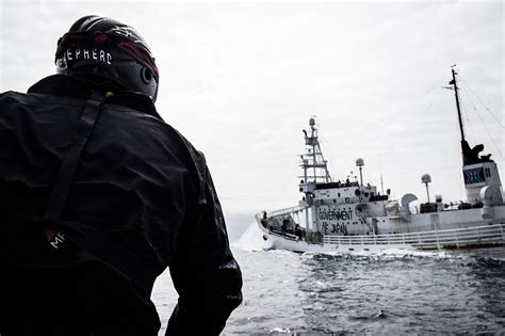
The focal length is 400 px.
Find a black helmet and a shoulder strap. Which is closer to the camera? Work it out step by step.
Black helmet: pixel (108, 54), depth ~ 102.7 cm
Shoulder strap: pixel (72, 159), depth ~ 79.5 cm
Depths: 79.5 < 102.7
Closer: shoulder strap
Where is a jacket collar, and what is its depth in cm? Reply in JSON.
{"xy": [86, 90], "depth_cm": 91.7}
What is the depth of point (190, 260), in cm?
96.2
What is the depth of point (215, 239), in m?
0.980
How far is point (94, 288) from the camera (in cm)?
74.2
